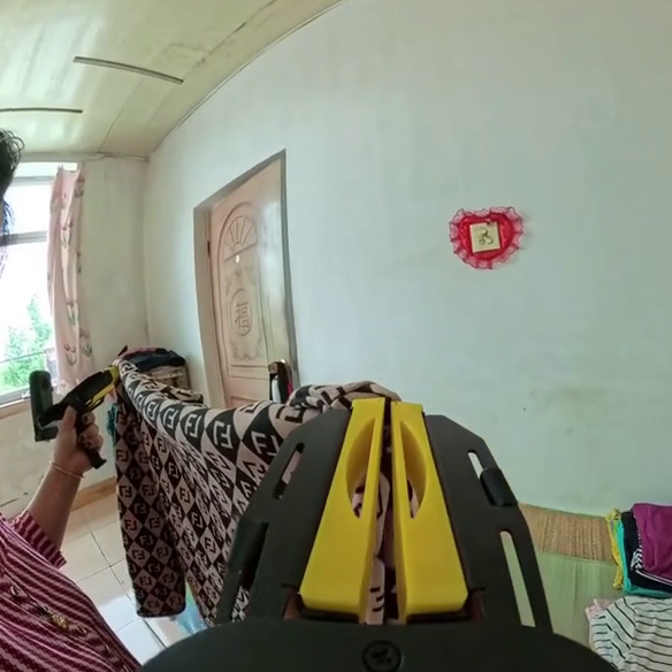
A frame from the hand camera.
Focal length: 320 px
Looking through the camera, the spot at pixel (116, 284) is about 9.1 ft away.
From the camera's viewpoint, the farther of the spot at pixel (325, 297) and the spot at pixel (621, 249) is the spot at pixel (325, 297).
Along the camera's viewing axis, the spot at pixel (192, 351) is 8.2 ft out.
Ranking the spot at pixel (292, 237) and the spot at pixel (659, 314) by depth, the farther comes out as the spot at pixel (292, 237).
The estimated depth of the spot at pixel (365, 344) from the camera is 5.1 ft.
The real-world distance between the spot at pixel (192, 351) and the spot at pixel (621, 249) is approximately 9.0 ft.
